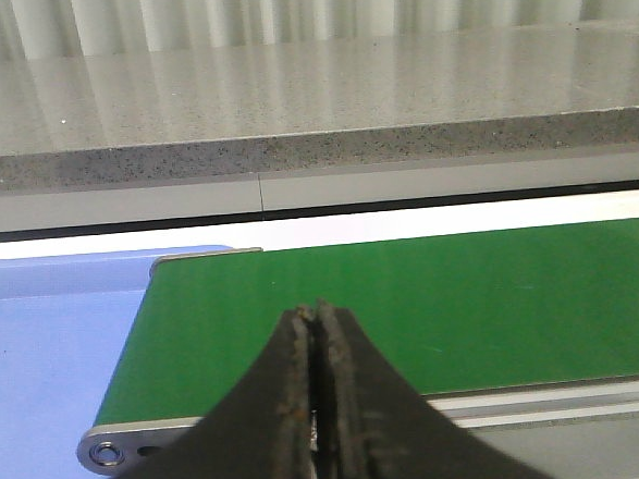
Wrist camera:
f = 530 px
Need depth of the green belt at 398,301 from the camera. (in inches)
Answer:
about 12.6 in
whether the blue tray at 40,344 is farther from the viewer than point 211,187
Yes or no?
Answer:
no
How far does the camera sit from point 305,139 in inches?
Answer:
about 21.1 in
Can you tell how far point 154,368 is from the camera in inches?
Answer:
about 11.2 in
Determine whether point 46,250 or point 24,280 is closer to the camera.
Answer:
point 24,280
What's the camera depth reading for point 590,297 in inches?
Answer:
about 12.3 in
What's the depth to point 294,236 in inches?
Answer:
about 21.2 in
